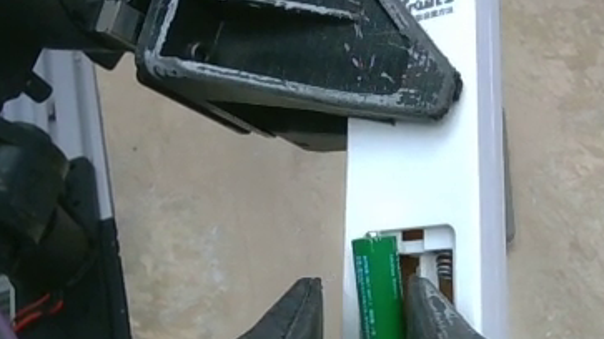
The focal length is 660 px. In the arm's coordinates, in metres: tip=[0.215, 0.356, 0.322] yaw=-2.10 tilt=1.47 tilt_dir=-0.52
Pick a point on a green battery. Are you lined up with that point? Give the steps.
Green battery: at (376, 260)
Going straight down, the gripper lands at: (363, 291)
Offset right in the picture ~ 0.003 m
Offset up in the picture ~ 0.004 m
Picture right, in the arm's axes = (cos(yaw), sin(yaw)) = (cos(-2.10), sin(-2.10)) = (-0.505, -0.863)
Picture up, in the arm's axes = (-sin(yaw), cos(yaw)) = (0.863, -0.505)
Move = offset right * picture right + offset up * picture up = 0.003 * (-0.505, -0.863) + 0.004 * (0.863, -0.505) = (0.002, -0.005) m
Goal = tip + move = (0.215, 0.356) + (0.002, -0.005) = (0.217, 0.351) m
Length of the move = sqrt(0.002**2 + (-0.005)**2) = 0.005 m
Lined up (within 0.02 m)? 0.005 < 0.02, so yes
